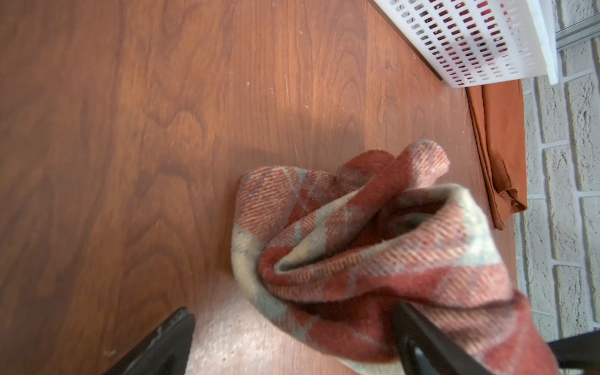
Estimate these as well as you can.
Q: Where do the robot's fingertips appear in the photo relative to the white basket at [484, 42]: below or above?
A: below
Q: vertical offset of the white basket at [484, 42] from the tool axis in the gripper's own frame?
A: 12.1 centimetres up
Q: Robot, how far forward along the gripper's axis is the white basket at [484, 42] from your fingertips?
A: 20.7 centimetres
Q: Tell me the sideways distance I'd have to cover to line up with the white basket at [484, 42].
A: 20.3 centimetres to the right
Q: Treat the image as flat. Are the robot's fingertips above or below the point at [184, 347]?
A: above
